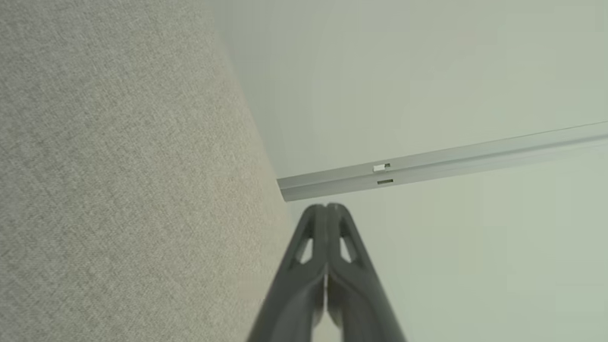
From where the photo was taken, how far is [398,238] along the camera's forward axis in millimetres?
904

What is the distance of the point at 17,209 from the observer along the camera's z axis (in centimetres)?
15.1

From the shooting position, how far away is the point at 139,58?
9.54 inches

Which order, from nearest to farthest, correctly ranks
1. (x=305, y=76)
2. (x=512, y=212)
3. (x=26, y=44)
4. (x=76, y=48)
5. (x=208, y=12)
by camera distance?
(x=26, y=44) < (x=76, y=48) < (x=208, y=12) < (x=305, y=76) < (x=512, y=212)

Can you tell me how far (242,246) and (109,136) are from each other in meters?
0.160

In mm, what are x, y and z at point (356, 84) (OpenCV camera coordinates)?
(104, -167, 721)

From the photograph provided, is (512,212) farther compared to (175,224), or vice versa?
(512,212)

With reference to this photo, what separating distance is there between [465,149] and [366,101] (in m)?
0.230

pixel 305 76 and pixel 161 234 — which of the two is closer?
pixel 161 234

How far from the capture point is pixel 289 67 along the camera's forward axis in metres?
0.721

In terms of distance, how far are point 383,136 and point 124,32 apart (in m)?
0.601

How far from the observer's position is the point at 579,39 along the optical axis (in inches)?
24.51

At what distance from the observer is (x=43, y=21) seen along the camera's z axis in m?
0.179

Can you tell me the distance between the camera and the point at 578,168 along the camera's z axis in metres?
0.743

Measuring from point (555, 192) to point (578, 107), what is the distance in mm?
198

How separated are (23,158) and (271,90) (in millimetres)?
614

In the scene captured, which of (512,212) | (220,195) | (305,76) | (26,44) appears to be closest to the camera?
(26,44)

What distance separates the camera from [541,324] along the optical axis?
0.987 m

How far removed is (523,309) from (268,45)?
94.7 centimetres

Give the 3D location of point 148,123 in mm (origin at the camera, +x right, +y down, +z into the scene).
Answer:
(-97, -30, 237)

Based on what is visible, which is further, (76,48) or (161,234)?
(161,234)

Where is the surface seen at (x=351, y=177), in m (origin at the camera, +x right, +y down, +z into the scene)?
(0.110, 0.014, 0.833)

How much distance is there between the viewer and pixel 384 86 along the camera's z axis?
71.5cm
